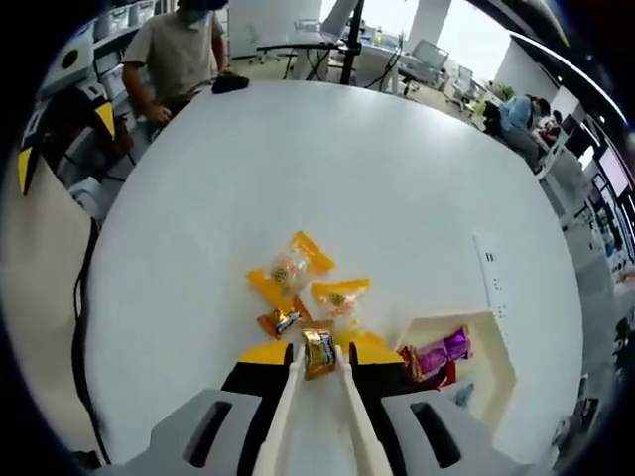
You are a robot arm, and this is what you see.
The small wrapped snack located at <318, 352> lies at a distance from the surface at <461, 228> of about 26.4cm.
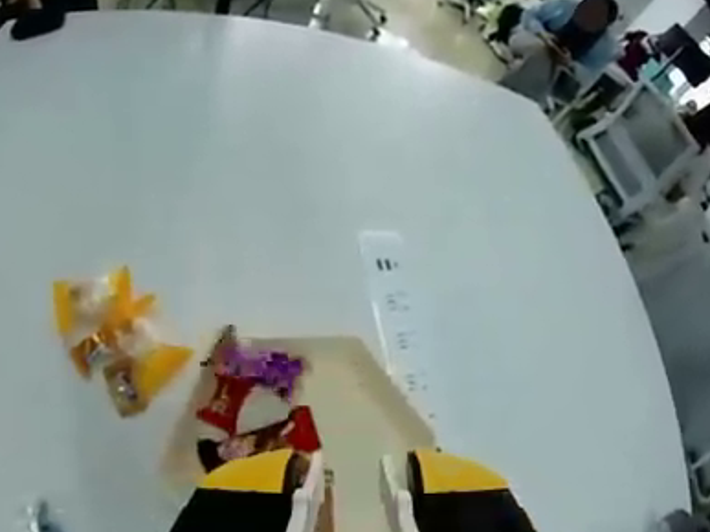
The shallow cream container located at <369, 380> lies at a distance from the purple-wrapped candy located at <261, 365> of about 9.3cm.
